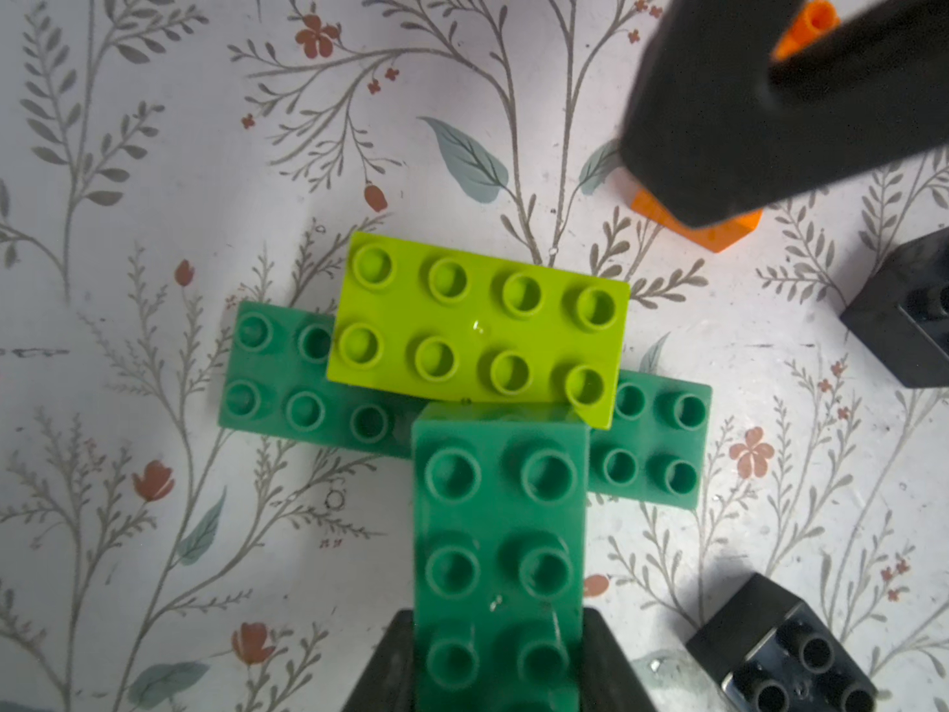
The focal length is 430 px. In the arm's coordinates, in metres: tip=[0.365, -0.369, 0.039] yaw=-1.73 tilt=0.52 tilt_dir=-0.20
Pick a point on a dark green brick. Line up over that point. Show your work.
Dark green brick: pixel (497, 525)
Going straight down, the gripper lands at: (504, 629)
Error right in the image: about -0.001 m
Error up in the image: about 0.026 m
Image right, in the arm's axes = (cos(yaw), sin(yaw)) = (cos(-1.73), sin(-1.73)) = (-0.159, -0.987)
Image up, in the arm's axes = (-sin(yaw), cos(yaw)) = (0.987, -0.159)
Move = error right * image right + error up * image up = -0.001 * (-0.159, -0.987) + 0.026 * (0.987, -0.159) = (0.026, -0.003) m
New position = tip + move = (0.365, -0.369) + (0.026, -0.003) = (0.391, -0.372) m
Distance to move = sqrt(0.026^2 + (-0.003)^2) = 0.026 m
Lined up before the move (within 0.02 m)? 0.026 >= 0.02, so no
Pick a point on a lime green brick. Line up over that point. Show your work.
Lime green brick: pixel (476, 331)
Going straight down, the gripper lands at: (504, 629)
Error right in the image: about -0.006 m
Error up in the image: about 0.061 m
Image right, in the arm's axes = (cos(yaw), sin(yaw)) = (cos(-1.73), sin(-1.73)) = (-0.159, -0.987)
Image up, in the arm's axes = (-sin(yaw), cos(yaw)) = (0.987, -0.159)
Move = error right * image right + error up * image up = -0.006 * (-0.159, -0.987) + 0.061 * (0.987, -0.159) = (0.061, -0.004) m
New position = tip + move = (0.365, -0.369) + (0.061, -0.004) = (0.426, -0.373) m
Distance to move = sqrt(0.061^2 + (-0.004)^2) = 0.061 m
Lined up before the move (within 0.02 m)? 0.061 >= 0.02, so no
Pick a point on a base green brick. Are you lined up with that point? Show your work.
Base green brick: pixel (289, 389)
Going straight down, the gripper lands at: (504, 629)
Error right in the image: about -0.058 m
Error up in the image: about 0.050 m
Image right, in the arm's axes = (cos(yaw), sin(yaw)) = (cos(-1.73), sin(-1.73)) = (-0.159, -0.987)
Image up, in the arm's axes = (-sin(yaw), cos(yaw)) = (0.987, -0.159)
Move = error right * image right + error up * image up = -0.058 * (-0.159, -0.987) + 0.050 * (0.987, -0.159) = (0.059, 0.049) m
New position = tip + move = (0.365, -0.369) + (0.059, 0.049) = (0.424, -0.320) m
Distance to move = sqrt(0.059^2 + 0.049^2) = 0.077 m
Lined up (within 0.02 m)? 0.077 >= 0.02, so no
